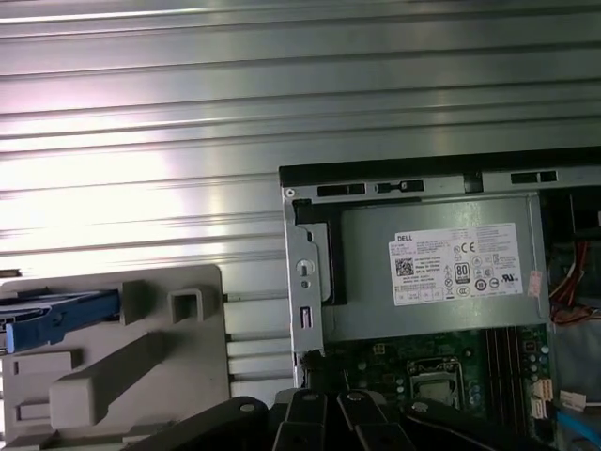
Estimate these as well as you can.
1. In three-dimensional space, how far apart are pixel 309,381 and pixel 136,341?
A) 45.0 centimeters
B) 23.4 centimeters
B) 23.4 centimeters
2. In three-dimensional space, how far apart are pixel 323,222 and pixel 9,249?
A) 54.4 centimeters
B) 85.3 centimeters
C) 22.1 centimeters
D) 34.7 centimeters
D) 34.7 centimeters
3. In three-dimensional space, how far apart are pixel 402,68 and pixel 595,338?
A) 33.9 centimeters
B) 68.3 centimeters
A) 33.9 centimeters
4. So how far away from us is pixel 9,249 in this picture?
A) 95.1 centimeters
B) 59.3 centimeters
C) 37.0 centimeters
C) 37.0 centimeters
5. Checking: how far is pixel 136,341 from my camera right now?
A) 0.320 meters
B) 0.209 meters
A) 0.320 meters
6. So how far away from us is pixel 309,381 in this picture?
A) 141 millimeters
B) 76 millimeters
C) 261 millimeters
A) 141 millimeters
